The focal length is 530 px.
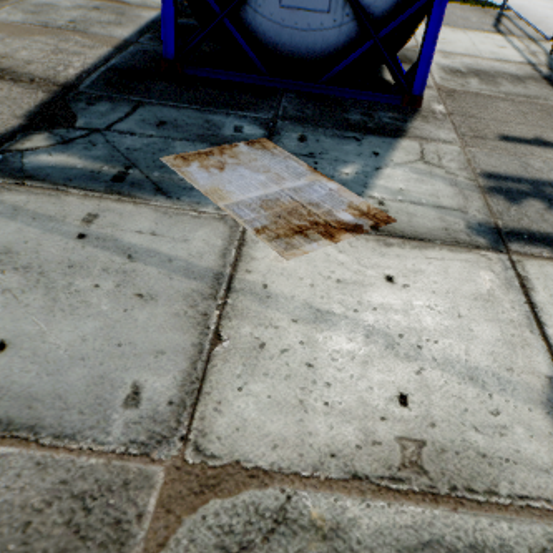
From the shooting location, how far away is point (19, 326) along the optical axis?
271 cm

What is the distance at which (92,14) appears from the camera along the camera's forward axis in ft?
26.2

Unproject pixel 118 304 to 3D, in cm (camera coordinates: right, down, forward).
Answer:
(-85, 16, 291)

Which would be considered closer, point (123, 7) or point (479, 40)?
point (123, 7)

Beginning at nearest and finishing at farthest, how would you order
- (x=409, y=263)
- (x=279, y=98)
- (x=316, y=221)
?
(x=409, y=263), (x=316, y=221), (x=279, y=98)

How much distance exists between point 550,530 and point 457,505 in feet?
1.24

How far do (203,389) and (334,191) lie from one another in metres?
2.30

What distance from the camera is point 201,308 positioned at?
2954 millimetres

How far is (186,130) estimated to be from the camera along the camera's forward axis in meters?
4.96

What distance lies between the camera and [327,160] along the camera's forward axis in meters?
4.75

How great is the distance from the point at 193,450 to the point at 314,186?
264 centimetres

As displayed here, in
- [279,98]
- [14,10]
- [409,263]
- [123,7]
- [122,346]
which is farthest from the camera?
[123,7]

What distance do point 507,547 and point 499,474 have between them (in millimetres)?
341

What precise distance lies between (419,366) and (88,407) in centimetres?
163

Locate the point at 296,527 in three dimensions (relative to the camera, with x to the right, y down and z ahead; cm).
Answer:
(8, 96, 195)

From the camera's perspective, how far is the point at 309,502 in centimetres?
204

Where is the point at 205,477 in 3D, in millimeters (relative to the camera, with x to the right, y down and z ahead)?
(-286, 816, 2092)

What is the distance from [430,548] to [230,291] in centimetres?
173

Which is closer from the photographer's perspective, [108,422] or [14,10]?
[108,422]

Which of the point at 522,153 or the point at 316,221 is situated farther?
the point at 522,153

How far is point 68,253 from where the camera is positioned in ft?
10.7

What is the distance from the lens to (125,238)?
3.44 metres

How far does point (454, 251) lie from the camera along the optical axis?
12.2ft
